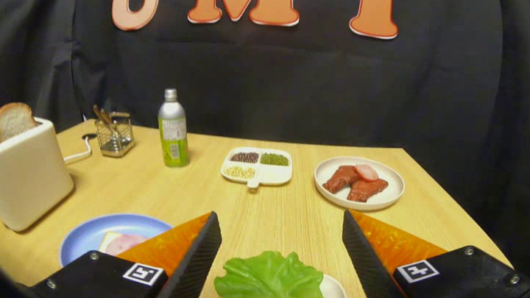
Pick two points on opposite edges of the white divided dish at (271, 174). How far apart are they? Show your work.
True size ≈ 15.5 cm
Opposite edges: (222, 165), (291, 171)
Size in pixels = sqrt((291 - 222)^2 + (171 - 165)^2) = 69 px
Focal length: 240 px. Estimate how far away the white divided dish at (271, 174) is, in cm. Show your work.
Distance = focal length * true size / size in pixels = 240 * 15.5 / 69 = 53.9 cm
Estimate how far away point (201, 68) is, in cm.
73.2
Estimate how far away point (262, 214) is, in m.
0.383
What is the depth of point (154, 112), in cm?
81.1
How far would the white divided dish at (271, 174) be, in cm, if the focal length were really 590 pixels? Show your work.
Distance = focal length * true size / size in pixels = 590 * 15.5 / 69 = 132.5 cm
